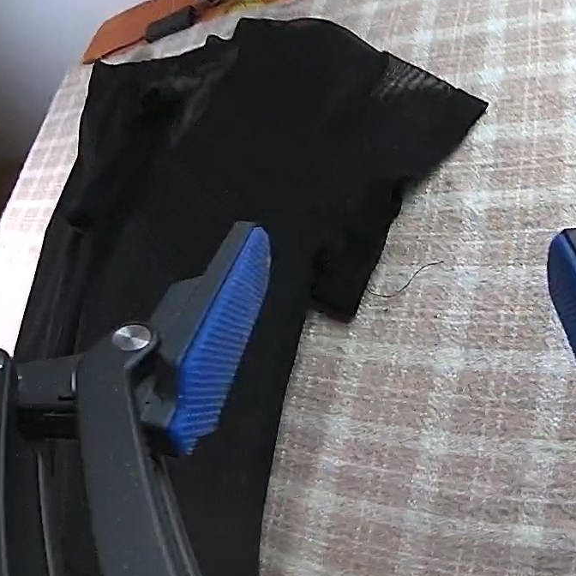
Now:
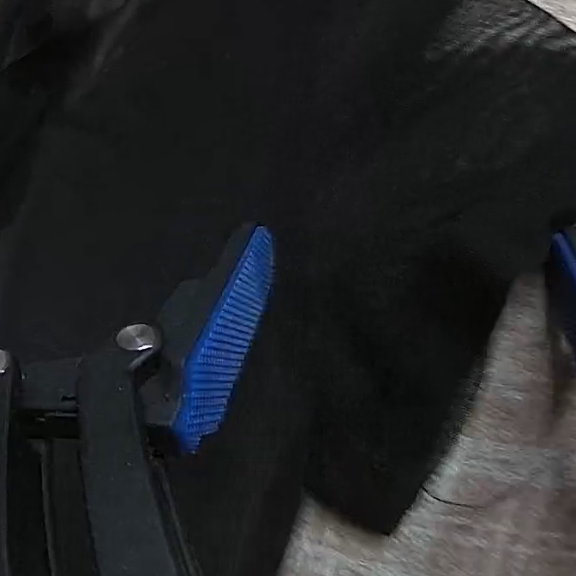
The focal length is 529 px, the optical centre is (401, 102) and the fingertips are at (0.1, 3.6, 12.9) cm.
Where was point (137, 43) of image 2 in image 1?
[211, 107]
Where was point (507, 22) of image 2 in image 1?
[407, 77]
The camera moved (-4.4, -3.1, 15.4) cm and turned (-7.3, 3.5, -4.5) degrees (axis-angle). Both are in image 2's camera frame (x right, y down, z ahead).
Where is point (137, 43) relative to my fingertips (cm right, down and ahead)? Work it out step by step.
In image 1: (211, 107)
Lens distortion: too large to triangulate
Depth ≈ 21.5 cm
Right of the camera ≈ -11.9 cm
Down from the camera ≈ -2.7 cm
Offset = (right, down, depth) - fingertips = (-11.9, -2.7, 21.5) - (0.1, 3.6, 12.9) = (-12.0, -6.3, 8.6) cm
Between the fingers? no
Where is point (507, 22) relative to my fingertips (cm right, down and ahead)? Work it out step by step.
In image 1: (407, 77)
Lens distortion: small
Without the rotation = (407, 77) rotated by (7.3, -3.5, 4.5) degrees = (379, 8)
Parallax in x = 379 - 507 = -128 px
Pixels from centre = 379 - 401 = -22 px
Depth = (focal length · move right - pixels from centre · move ahead) / parallax = (529 · (-4.4) - (-22) · 15.4) / (-128) = (-2327.6 - (-338.8)) / (-128) = -1988.8 / (-128) = 15.5 cm
Right of the camera = (x - centre x) · depth / focal length = (507 - 401) · 15.5 / 529 = 3.1 cm
Down from the camera = (y - centre y) · depth / focal length = (22 - 102) · 15.5 / 529 = -2.3 cm
Offset = (right, down, depth) - fingertips = (3.1, -2.3, 15.5) - (0.1, 3.6, 12.9) = (3.0, -5.9, 2.6) cm
Between the fingers? no
